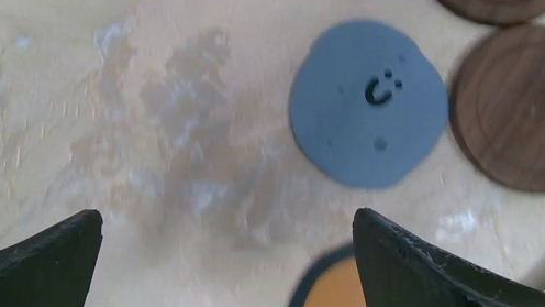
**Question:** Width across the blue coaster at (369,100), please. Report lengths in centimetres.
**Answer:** 8.3 cm

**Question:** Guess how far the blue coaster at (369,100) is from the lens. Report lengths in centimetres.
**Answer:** 22.7 cm

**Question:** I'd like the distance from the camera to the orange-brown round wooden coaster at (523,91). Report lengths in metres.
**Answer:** 0.224 m

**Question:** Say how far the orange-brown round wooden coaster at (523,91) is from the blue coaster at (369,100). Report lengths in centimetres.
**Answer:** 8.1 cm

